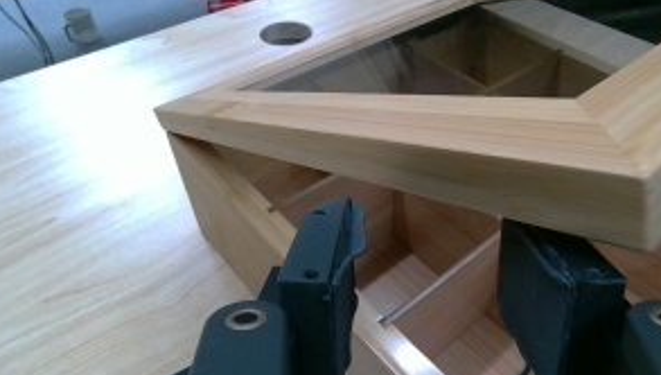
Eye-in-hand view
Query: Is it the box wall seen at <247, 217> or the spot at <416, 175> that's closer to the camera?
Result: spot at <416, 175>
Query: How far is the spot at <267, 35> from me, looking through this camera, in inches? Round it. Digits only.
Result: 19
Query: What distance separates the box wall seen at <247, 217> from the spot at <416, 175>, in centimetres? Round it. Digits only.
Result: 12
